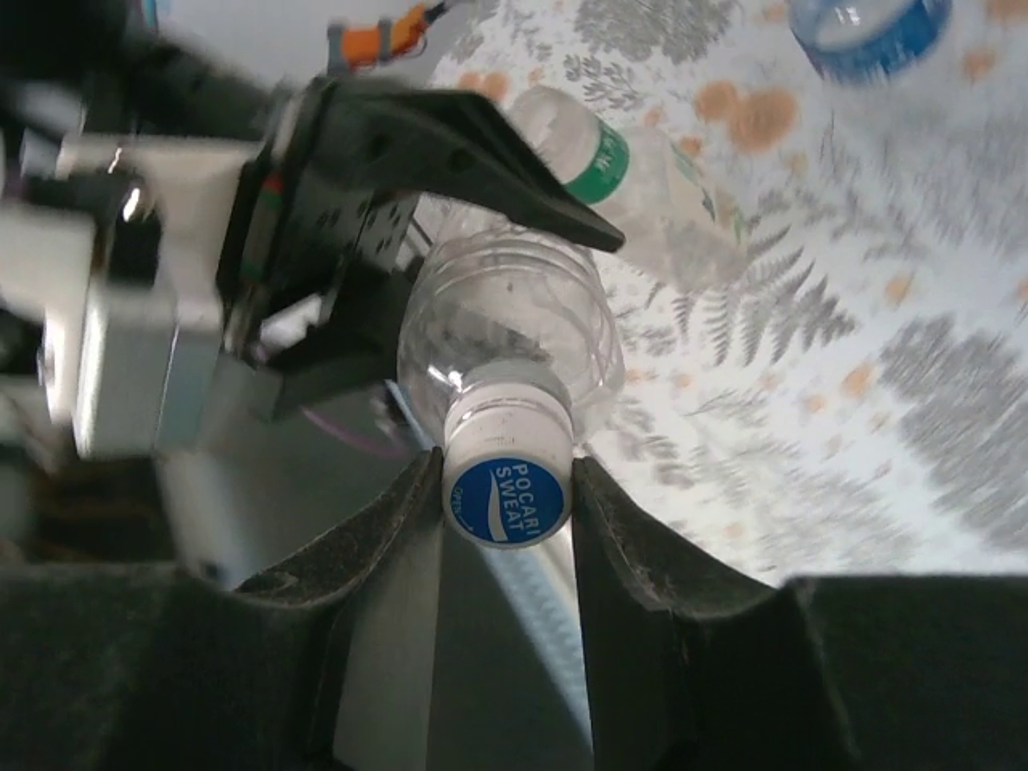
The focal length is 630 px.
Need to know the nearer one: the blue label at pixel x=530, y=501 or the white bottle cap at pixel x=508, y=429. -> The blue label is closer to the camera.
What's the white bottle cap at pixel x=508, y=429's width? Answer in mm. A rough figure will do. -> That'd be about 28 mm.
how far apart the white bottle cap at pixel x=508, y=429 and the blue label at pixel x=530, y=501
Answer in mm. A rough figure will do. -> It comes to 35 mm.
